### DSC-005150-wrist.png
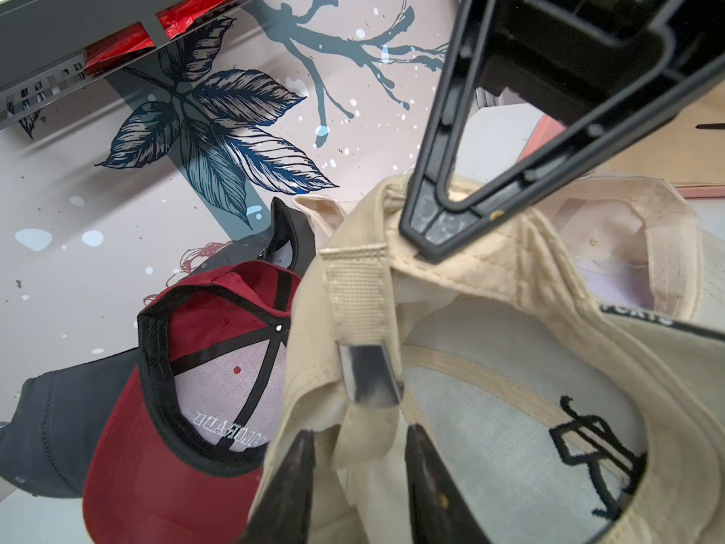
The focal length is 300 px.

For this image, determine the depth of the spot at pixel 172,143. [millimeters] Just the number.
463
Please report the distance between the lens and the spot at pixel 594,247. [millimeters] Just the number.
296
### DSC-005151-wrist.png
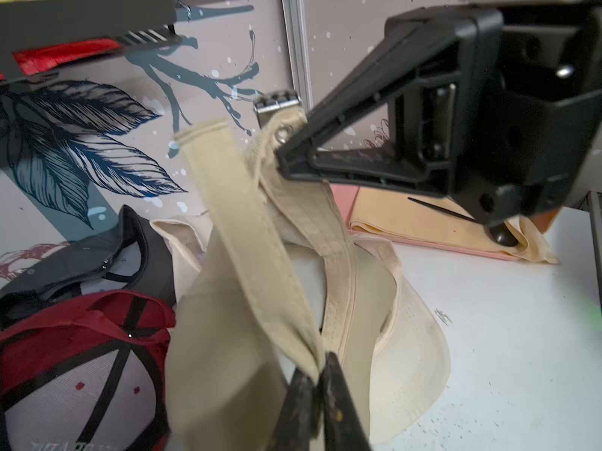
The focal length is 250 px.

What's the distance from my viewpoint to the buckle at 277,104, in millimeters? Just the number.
103
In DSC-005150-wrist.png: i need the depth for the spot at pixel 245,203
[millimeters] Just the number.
544
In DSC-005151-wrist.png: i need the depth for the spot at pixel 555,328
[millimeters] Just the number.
324
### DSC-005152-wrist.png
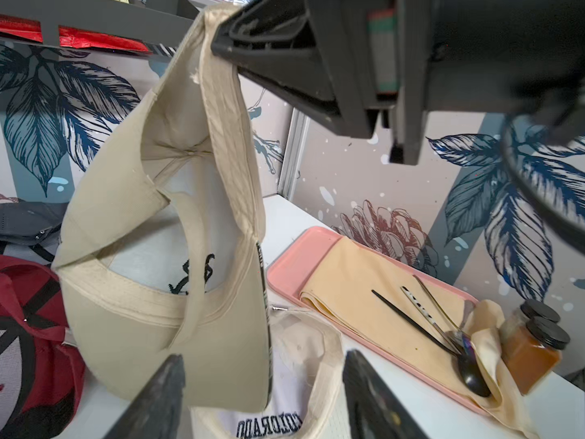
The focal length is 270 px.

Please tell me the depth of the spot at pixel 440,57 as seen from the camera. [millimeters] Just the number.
88
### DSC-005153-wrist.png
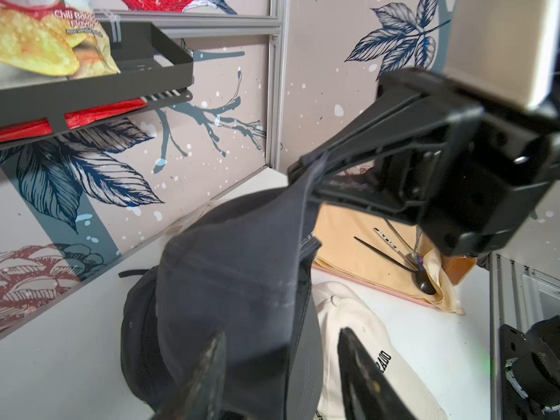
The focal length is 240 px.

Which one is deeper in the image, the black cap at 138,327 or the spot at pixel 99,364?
spot at pixel 99,364
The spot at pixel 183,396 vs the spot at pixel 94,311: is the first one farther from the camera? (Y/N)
N.
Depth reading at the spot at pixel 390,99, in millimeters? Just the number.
130
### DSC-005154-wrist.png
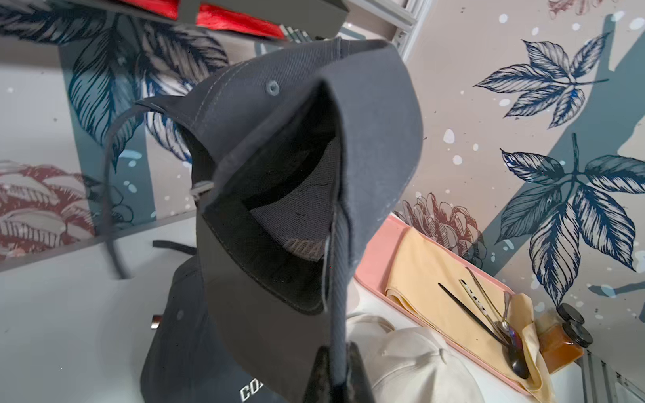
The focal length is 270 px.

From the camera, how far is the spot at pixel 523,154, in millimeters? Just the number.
590
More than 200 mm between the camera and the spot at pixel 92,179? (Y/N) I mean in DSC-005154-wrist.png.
Y.
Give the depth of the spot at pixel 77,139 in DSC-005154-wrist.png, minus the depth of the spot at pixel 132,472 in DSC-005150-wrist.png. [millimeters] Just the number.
116
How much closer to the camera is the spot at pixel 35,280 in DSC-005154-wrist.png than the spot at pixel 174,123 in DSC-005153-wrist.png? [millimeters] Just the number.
233
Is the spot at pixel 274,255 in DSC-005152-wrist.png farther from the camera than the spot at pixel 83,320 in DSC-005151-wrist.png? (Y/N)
Y.
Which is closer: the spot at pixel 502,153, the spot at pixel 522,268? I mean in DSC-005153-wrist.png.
spot at pixel 502,153
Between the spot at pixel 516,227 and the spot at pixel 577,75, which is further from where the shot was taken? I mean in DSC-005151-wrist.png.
spot at pixel 516,227
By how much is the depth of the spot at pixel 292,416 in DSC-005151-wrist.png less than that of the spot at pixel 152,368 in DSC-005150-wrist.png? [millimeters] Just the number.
218
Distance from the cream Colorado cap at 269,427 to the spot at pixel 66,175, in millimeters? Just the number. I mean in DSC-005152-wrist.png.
517
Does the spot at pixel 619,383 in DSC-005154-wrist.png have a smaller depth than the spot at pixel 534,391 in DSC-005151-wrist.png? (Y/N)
N.
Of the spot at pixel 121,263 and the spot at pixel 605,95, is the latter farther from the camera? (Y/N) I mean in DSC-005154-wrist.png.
Y.
